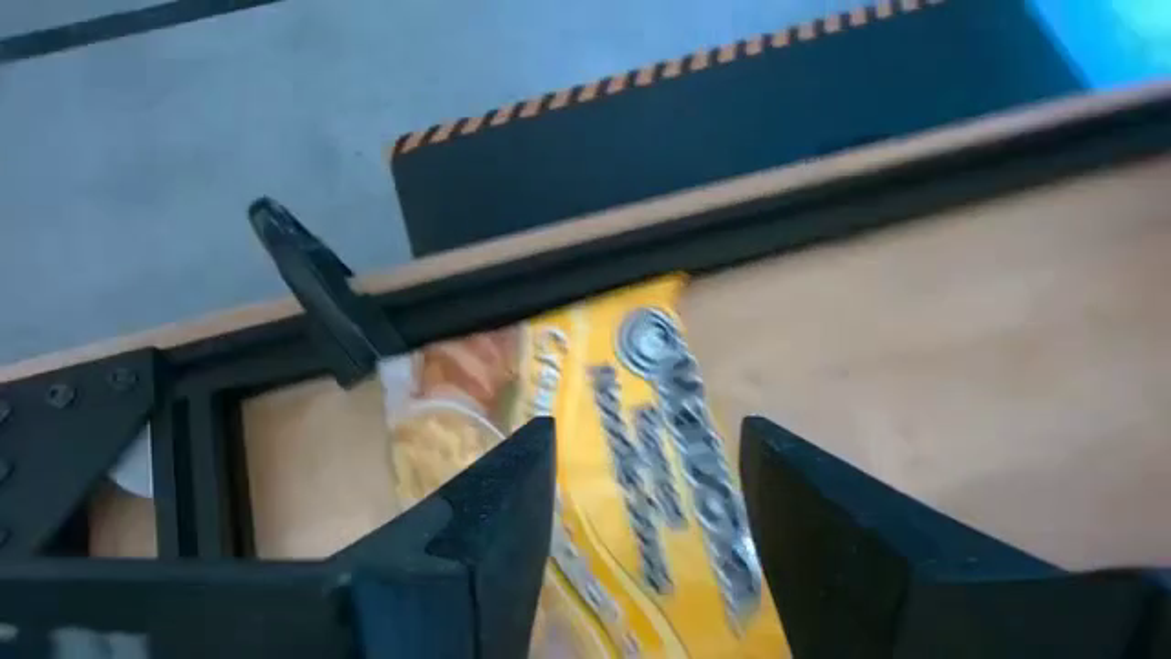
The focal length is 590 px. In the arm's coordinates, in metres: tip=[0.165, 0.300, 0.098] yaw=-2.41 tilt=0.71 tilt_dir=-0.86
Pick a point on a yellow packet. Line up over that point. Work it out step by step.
Yellow packet: pixel (641, 431)
Going straight down, the gripper lands at: (621, 486)
Error right in the image ≈ 0.007 m
Error up in the image ≈ 0.017 m
Image right, in the arm's axes = (cos(yaw), sin(yaw)) = (cos(-2.41), sin(-2.41)) = (-0.744, -0.668)
Image up, in the arm's axes = (-sin(yaw), cos(yaw)) = (0.668, -0.744)
Move = error right × image right + error up × image up = 0.007 × (-0.744, -0.668) + 0.017 × (0.668, -0.744) = (0.006, -0.017) m
Goal = tip + move = (0.165, 0.300) + (0.006, -0.017) = (0.171, 0.283) m
Distance to move = √(0.006² + (-0.017)²) = 0.018 m
Lined up already (within 0.02 m)? 0.018 < 0.02, so yes
